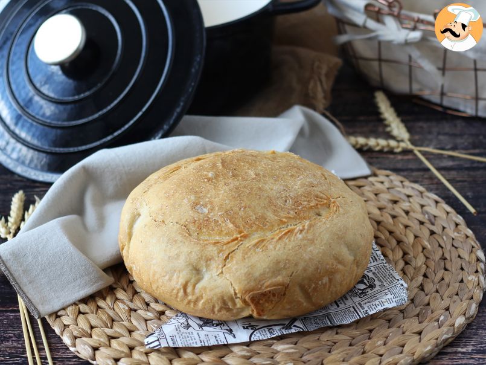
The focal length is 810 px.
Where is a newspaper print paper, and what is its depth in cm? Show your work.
Position in the image: (253, 329)
Edge pixels: (147, 345), (406, 286)
Span in pixels = √((406 - 147)² + (345 - 286)²) = 266 px
Physical span ≈ 20.9 cm
Depth = focal length × physical span / span in pixels = 810 × 20.9 / 266 = 63.6 cm
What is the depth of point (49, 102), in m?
0.771
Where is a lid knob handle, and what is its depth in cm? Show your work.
Position in the image: (60, 39)
Edge pixels: (38, 58), (80, 21)
Span in pixels = √((80 - 38)² + (58 - 21)²) = 56 px
Physical span ≈ 5.2 cm
Depth = focal length × physical span / span in pixels = 810 × 5.2 / 56 = 75.2 cm
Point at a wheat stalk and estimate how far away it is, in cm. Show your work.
Position in the image: (405, 137)
Edge pixels: (375, 92), (474, 214)
Span in pixels = √((474 - 375)² + (214 - 92)²) = 157 px
Physical span ≈ 17.3 cm
Depth = focal length × physical span / span in pixels = 810 × 17.3 / 157 = 89.3 cm
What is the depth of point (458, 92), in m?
0.891
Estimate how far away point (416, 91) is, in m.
0.926
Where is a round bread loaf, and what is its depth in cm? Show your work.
Position in the image: (245, 235)
Edge pixels: (120, 233), (372, 239)
Span in pixels = √((372 - 120)² + (239 - 233)²) = 252 px
Physical span ≈ 19.5 cm
Depth = focal length × physical span / span in pixels = 810 × 19.5 / 252 = 62.7 cm
